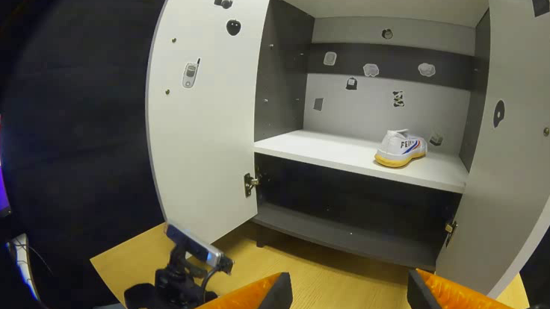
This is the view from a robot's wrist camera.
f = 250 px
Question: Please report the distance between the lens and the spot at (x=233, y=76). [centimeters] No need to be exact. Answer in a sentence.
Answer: Looking through the camera, the spot at (x=233, y=76) is about 45 centimeters away.

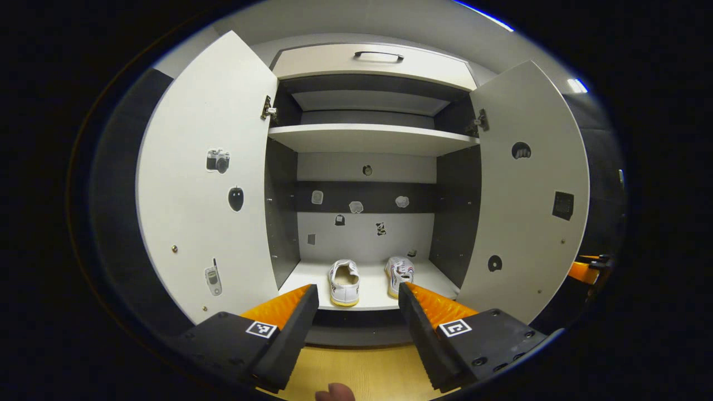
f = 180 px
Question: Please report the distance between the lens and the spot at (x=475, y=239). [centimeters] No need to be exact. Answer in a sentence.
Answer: Looking through the camera, the spot at (x=475, y=239) is about 34 centimeters away.

